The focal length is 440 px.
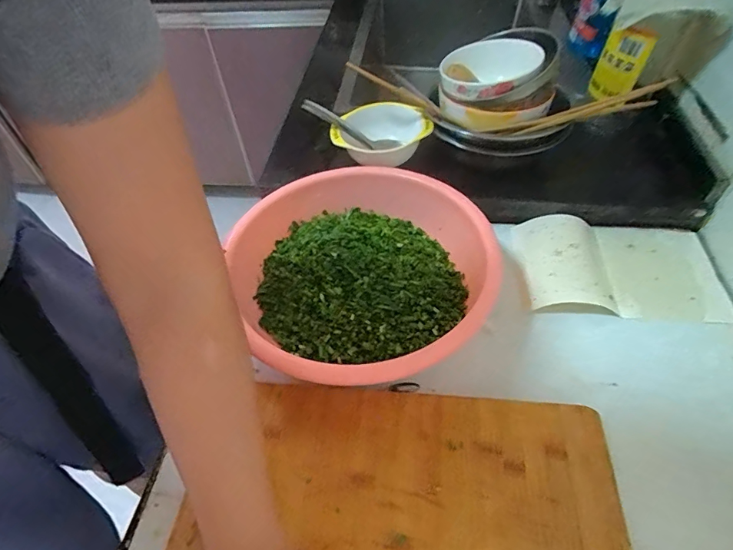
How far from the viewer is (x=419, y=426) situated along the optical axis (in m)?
0.419

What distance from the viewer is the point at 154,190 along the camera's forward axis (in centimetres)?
24.9

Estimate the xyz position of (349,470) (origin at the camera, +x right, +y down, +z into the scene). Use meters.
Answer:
(-0.015, 0.175, 0.398)

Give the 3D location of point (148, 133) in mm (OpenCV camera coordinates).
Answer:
(-117, -76, 239)

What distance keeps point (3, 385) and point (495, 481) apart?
0.406 metres

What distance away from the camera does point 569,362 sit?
19.02 inches

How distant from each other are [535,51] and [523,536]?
54.6cm

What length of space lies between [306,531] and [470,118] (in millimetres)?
502

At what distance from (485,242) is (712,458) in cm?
29.7

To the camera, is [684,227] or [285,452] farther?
[684,227]

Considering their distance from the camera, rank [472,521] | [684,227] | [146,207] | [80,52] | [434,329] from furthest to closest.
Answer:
1. [684,227]
2. [434,329]
3. [472,521]
4. [146,207]
5. [80,52]

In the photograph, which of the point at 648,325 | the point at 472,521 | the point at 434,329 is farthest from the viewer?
the point at 648,325

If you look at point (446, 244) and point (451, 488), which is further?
point (446, 244)

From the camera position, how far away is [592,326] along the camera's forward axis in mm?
500

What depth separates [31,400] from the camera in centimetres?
37.2

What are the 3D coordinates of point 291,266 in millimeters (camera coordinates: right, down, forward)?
(-85, -10, 503)

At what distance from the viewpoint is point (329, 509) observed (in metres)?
0.377

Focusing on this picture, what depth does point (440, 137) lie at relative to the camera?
591 millimetres

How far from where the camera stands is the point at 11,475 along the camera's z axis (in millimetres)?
401

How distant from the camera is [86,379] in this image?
40.9 centimetres

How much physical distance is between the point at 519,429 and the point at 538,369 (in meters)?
0.102

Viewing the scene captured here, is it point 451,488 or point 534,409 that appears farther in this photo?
point 534,409

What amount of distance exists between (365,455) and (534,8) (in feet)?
3.616
